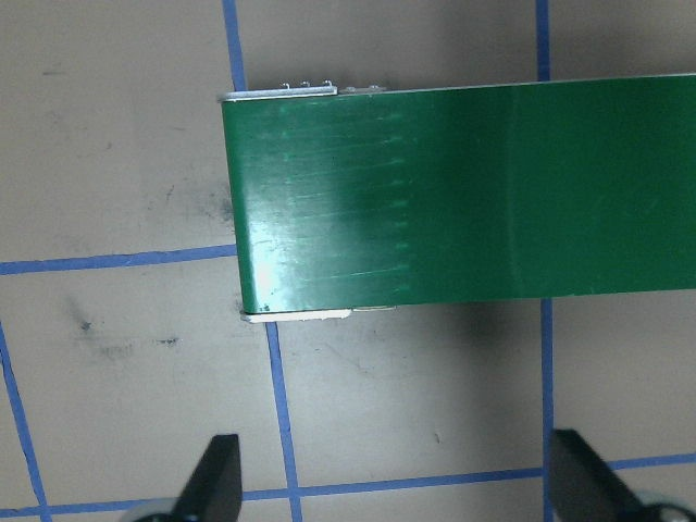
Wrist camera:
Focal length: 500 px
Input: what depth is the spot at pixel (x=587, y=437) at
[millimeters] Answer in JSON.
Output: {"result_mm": 467}
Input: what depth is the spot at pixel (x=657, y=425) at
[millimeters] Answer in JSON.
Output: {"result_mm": 465}
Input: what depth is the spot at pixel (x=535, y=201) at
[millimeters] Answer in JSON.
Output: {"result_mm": 354}
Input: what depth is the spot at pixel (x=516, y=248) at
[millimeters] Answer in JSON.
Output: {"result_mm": 358}
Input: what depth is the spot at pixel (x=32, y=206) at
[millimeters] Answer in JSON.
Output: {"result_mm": 423}
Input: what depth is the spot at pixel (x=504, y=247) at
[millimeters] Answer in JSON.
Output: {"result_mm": 358}
